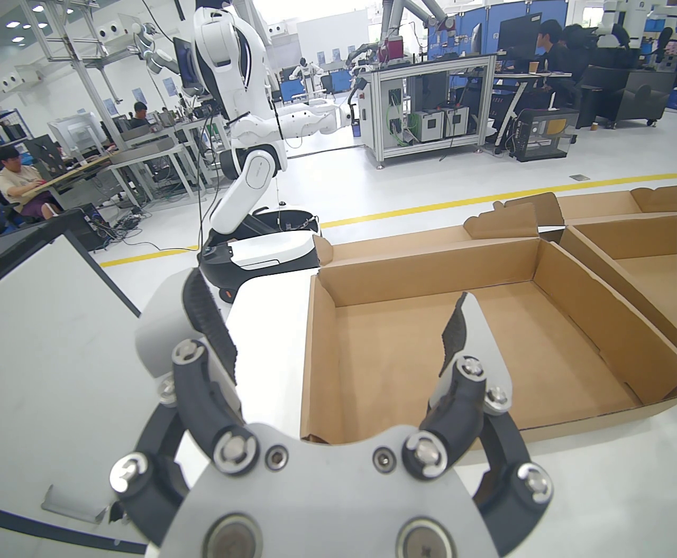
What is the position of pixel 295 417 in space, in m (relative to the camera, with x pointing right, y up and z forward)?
(-0.038, -0.156, 0.287)

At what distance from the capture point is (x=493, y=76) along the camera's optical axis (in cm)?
232.0

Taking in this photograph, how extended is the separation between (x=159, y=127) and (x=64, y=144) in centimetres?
105.0

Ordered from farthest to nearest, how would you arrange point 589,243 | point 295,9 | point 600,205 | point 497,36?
point 295,9 → point 497,36 → point 600,205 → point 589,243

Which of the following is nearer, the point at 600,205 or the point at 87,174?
the point at 600,205

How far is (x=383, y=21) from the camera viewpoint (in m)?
2.498

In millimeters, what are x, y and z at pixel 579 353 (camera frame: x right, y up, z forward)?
(275, -78, 260)

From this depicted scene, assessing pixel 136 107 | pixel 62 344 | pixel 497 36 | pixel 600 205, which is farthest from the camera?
pixel 136 107

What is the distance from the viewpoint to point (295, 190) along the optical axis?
8.779 ft

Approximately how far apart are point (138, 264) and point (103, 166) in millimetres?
1757

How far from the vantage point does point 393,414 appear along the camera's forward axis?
0.837 feet

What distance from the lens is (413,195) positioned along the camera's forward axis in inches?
85.34

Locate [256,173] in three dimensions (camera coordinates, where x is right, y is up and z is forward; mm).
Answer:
(-343, 512, 1180)

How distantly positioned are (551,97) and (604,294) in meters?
3.456

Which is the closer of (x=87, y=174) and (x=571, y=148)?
(x=571, y=148)

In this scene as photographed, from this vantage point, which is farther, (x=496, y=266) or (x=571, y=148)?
(x=571, y=148)

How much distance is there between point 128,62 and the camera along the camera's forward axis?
151.56 inches

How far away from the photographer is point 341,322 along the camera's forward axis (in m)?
0.364

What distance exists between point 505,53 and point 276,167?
2.693 meters

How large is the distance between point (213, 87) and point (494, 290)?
110.5cm

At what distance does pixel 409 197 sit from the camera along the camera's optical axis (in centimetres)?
215.2

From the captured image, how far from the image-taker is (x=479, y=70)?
2.426 metres

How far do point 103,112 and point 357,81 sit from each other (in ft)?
10.482
